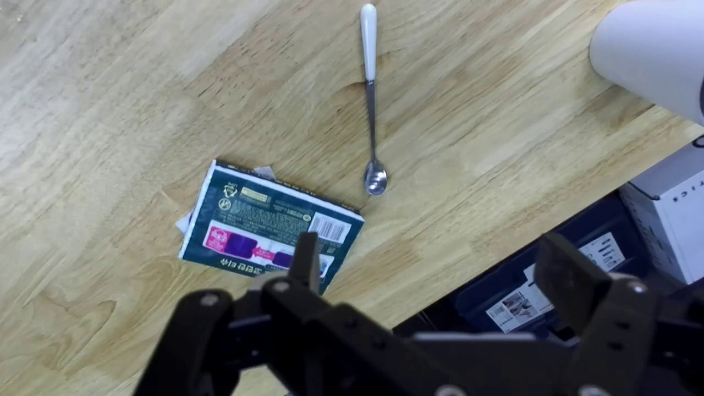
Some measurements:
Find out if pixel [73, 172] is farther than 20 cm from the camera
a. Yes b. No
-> a
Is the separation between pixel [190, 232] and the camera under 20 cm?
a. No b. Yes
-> a
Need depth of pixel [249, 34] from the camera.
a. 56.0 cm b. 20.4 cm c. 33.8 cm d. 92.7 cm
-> c
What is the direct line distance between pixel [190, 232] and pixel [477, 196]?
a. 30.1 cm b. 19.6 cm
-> a
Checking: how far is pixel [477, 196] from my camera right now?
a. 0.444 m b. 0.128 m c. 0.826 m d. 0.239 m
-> a
